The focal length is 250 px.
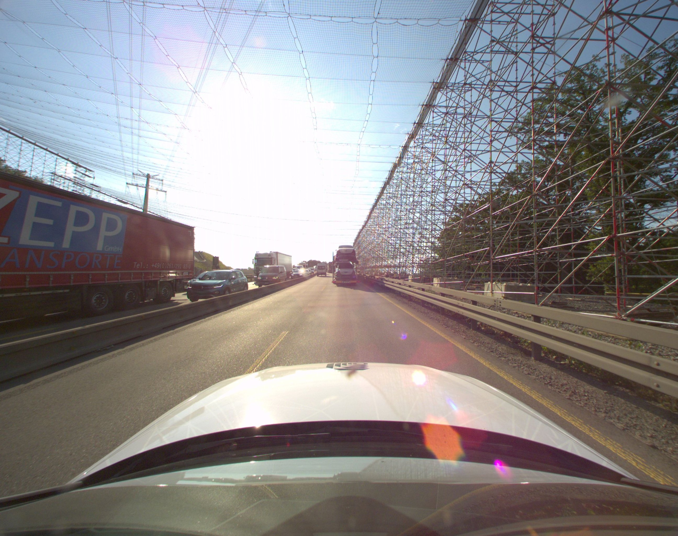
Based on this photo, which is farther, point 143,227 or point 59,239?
point 143,227

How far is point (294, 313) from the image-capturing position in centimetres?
877

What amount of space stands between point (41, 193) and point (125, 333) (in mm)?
5273

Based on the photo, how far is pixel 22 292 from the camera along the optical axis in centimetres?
708

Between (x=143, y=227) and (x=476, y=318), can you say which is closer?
(x=476, y=318)

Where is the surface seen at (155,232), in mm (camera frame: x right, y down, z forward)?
(-8568, -1547, 11543)

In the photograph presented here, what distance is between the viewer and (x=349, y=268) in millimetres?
22828

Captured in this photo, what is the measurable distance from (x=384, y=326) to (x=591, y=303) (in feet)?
41.9

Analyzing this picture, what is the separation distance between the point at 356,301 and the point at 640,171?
9.64 m

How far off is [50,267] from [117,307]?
291 cm

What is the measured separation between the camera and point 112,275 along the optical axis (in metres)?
9.27

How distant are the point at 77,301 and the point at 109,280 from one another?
1.45m

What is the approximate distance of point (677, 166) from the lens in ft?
19.1

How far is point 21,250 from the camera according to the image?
260 inches

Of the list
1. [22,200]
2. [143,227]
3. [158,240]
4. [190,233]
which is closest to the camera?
[22,200]

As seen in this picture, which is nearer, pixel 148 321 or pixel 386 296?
pixel 148 321

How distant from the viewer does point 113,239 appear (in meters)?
9.33

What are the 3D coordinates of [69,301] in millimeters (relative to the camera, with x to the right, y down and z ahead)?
(-8218, 1046, 7605)

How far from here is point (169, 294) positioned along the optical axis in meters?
12.5

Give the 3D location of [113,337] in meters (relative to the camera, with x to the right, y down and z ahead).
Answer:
(-4.77, 1.45, 5.27)

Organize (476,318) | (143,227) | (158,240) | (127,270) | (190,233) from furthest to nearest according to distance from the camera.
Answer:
(190,233) → (158,240) → (143,227) → (127,270) → (476,318)

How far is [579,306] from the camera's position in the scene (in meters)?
11.0

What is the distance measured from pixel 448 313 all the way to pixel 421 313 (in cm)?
87
